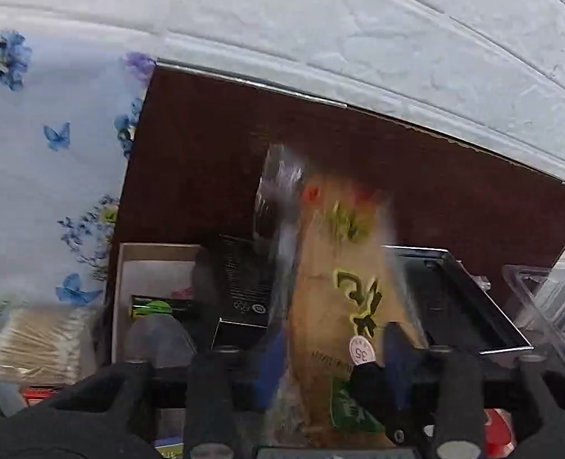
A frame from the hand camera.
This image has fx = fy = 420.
[INFO] the black boxes seen at (242,289) camera range: 8.8 in
[INFO] the cardboard box seen at (127,300) depth beyond the wrapped insole pack seen at (340,300): 4.0 in
[INFO] camera range to the spot at (564,72): 13.1 in
[INFO] farther from viewpoint the spot at (486,326) vs the spot at (225,332): the spot at (486,326)
[INFO] deeper object, the spot at (125,107) vs the spot at (222,395): the spot at (125,107)
[INFO] measured depth of the spot at (26,298): 11.2 in
